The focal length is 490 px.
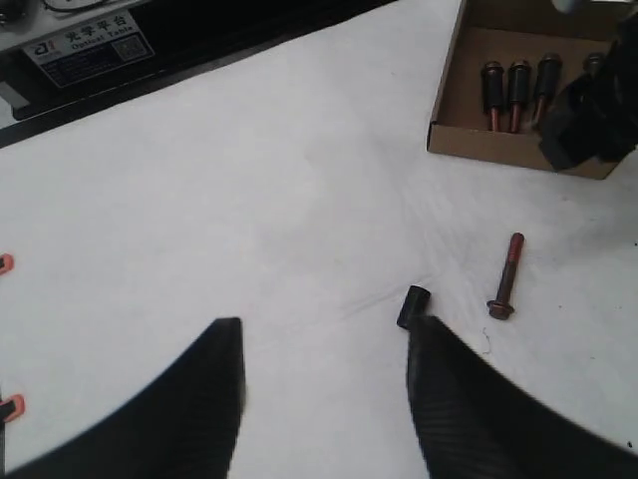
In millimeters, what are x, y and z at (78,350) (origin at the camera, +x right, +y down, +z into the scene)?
(-214, 118, 441)

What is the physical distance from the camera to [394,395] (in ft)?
1.272

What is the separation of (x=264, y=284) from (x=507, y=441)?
379mm

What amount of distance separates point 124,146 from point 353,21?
0.276m

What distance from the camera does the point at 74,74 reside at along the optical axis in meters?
0.544

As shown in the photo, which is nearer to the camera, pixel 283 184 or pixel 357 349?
pixel 357 349

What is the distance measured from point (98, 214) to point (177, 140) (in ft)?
0.353

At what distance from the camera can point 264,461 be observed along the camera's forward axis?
0.385 m

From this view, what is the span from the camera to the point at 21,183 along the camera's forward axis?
52.1 centimetres

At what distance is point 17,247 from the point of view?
49.1 cm

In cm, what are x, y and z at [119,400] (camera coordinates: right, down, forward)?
(-16.9, 15.4, 41.9)

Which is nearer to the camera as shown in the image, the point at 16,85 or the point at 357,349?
the point at 357,349

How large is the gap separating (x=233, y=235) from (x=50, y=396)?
20.8 cm

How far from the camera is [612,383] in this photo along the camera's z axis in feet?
1.208

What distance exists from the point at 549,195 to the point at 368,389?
226 mm

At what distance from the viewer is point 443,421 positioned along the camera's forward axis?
0.302ft

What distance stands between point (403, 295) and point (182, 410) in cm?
35.3

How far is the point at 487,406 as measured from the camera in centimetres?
7.7

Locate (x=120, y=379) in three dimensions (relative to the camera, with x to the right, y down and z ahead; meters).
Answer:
(-0.171, 0.139, 0.426)

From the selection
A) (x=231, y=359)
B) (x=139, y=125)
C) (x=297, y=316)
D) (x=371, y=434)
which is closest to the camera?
(x=231, y=359)

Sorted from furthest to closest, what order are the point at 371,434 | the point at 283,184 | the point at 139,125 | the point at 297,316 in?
the point at 139,125, the point at 283,184, the point at 297,316, the point at 371,434

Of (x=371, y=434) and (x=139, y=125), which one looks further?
(x=139, y=125)

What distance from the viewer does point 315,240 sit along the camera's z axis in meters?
0.446
